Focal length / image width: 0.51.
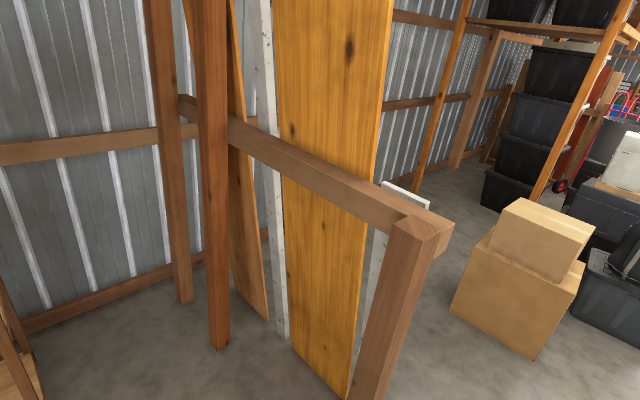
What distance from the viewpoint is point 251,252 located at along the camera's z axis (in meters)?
1.998

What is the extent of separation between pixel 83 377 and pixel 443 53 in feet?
14.570

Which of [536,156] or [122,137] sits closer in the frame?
[122,137]

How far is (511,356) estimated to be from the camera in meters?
2.248

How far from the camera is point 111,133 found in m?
1.825

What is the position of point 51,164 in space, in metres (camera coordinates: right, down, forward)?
(-1.391, -0.184, 1.743)

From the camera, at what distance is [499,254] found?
2225 mm

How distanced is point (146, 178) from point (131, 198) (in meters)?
0.154

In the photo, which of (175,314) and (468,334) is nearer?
(175,314)

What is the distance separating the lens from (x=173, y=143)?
5.868 feet

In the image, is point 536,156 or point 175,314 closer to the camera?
point 175,314

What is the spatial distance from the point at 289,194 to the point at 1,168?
1398 mm

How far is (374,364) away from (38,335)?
2.084 m

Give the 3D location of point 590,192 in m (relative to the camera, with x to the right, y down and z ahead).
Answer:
(2.484, -0.069, 3.091)

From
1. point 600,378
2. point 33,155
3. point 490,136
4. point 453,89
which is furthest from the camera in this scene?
point 490,136

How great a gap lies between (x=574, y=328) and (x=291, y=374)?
2.174 metres

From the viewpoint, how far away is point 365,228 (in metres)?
1.170

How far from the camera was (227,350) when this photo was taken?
203.9 cm

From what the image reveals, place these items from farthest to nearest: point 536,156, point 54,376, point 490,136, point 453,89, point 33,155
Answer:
point 490,136 → point 453,89 → point 536,156 → point 54,376 → point 33,155

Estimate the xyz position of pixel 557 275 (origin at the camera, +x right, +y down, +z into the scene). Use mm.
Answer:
(1416, 450, 2006)

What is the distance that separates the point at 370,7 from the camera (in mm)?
832

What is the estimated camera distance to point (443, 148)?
517.6 cm

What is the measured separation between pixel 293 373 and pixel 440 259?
1791 millimetres
